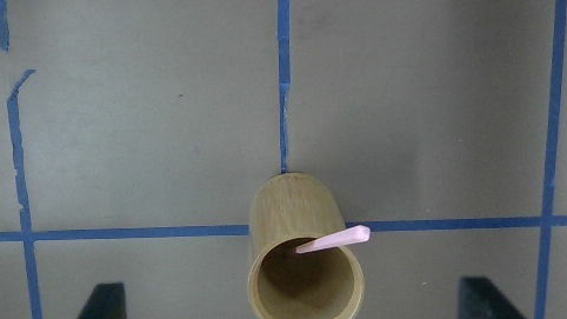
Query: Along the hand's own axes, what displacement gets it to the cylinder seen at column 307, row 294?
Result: 1.3 inches to the right; 4.8 inches down; 10.0 inches forward
